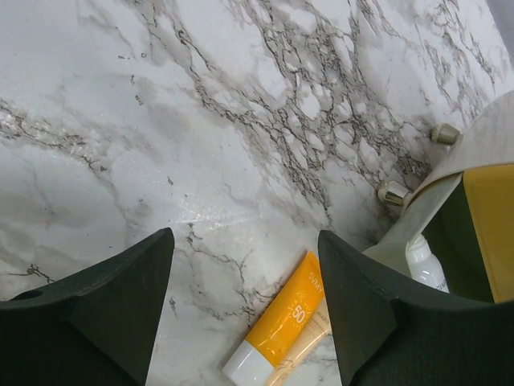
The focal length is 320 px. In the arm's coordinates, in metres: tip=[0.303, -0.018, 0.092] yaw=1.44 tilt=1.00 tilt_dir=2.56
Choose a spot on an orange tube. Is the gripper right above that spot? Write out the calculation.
Orange tube: at (283, 321)
Going straight down, the gripper lands at: (183, 223)
Offset right in the image ≈ 0.074 m
Offset up in the image ≈ -0.079 m
Image right, in the arm's axes = (cos(yaw), sin(yaw)) = (cos(1.44), sin(1.44)) = (0.130, 0.991)
Image up, in the arm's axes = (-sin(yaw), cos(yaw)) = (-0.991, 0.130)
Move = offset right × image right + offset up × image up = 0.074 × (0.130, 0.991) + (-0.079) × (-0.991, 0.130) = (0.088, 0.063) m
Goal = tip + move = (0.303, -0.018) + (0.088, 0.063) = (0.391, 0.045) m
Distance to move = √(0.088² + 0.063²) = 0.108 m
Lined up (within 0.02 m)? 0.108 ≥ 0.02, so no
